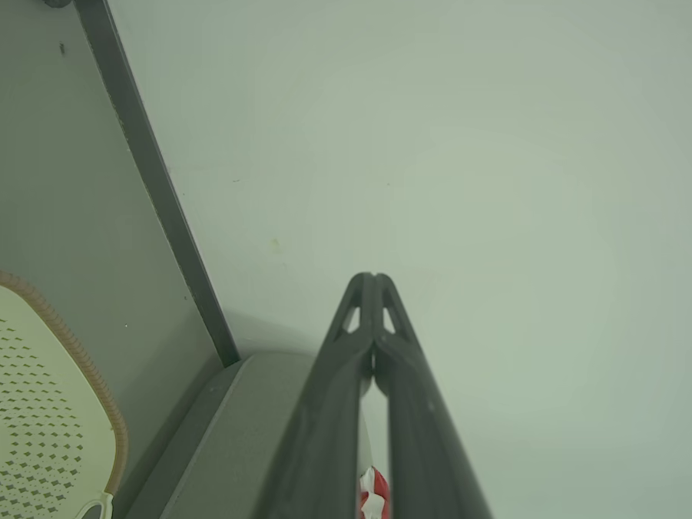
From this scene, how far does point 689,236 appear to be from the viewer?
469mm

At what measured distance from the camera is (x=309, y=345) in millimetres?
785

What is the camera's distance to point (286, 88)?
553 mm

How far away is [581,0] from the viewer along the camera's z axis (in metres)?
0.433

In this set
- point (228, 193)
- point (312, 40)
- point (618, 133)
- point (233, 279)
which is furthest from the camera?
point (233, 279)

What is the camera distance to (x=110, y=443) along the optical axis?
0.411 metres

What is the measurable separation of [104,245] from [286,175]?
31.5 cm

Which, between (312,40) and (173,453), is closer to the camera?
(312,40)

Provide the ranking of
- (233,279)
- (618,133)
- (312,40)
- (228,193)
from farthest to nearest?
(233,279) → (228,193) → (312,40) → (618,133)

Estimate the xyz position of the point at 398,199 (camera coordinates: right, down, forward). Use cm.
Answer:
(8.3, -9.3, 59.1)

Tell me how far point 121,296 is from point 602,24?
807 mm

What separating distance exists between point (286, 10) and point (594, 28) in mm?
394

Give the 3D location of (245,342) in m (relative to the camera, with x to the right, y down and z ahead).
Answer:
(-0.214, 0.179, 0.806)

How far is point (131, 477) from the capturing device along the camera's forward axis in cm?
61.8

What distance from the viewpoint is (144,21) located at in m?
0.531

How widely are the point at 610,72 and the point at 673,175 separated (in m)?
0.160

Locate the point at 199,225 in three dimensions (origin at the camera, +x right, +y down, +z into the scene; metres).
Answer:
(-0.260, -0.060, 0.681)

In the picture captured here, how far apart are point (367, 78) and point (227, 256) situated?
395mm

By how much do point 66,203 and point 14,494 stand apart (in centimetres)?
37.6

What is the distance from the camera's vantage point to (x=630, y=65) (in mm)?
451

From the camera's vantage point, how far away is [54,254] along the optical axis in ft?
1.726

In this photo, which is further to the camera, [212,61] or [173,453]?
[173,453]

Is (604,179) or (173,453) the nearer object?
(604,179)
